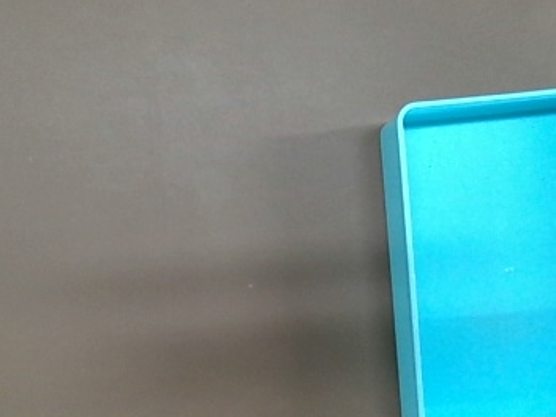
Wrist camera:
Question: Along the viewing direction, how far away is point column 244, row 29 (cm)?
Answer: 56.7 cm, roughly.

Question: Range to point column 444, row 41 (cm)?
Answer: Approximately 58.0 cm.

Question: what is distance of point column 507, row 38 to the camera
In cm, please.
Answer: Maybe 58.4 cm.

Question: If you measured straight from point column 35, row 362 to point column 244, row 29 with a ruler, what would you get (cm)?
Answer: I get 37.4 cm.

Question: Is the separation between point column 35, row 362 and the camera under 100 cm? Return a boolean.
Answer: true

